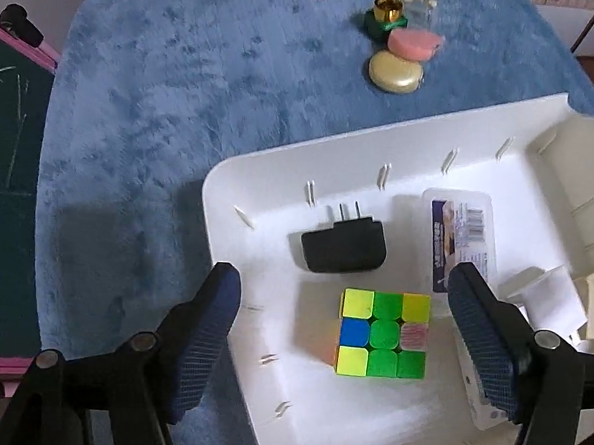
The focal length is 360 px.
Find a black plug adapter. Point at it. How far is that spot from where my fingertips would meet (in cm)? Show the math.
Where the fingertips would meet: at (340, 270), depth: about 13.1 cm
Black plug adapter: at (343, 247), depth: about 24.6 cm
Ahead = object depth - fingertip depth = 24.6 - 13.1 = 11.5 cm
Right of the fingertips: about 0.2 cm
Down from the fingertips: about 1.4 cm
Distance = sqrt(ahead^2 + right^2 + down^2) = sqrt(11.5^2 + 0.2^2 + 1.4^2) = 11.6 cm
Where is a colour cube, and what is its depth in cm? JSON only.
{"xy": [383, 334], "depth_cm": 19.3}
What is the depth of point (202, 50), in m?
0.343
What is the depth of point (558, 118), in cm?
27.1
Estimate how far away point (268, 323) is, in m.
0.238
